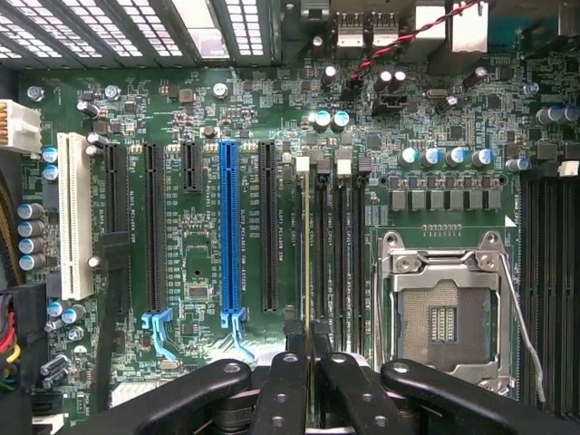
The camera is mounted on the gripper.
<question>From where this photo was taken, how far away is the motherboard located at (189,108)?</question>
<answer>It's 19.5cm away.</answer>
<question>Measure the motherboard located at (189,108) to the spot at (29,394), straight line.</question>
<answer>Estimated: 16.9cm.</answer>
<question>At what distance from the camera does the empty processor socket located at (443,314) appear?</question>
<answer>Depth: 19.7cm.</answer>
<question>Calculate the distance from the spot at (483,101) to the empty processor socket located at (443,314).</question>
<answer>approx 12.0cm</answer>
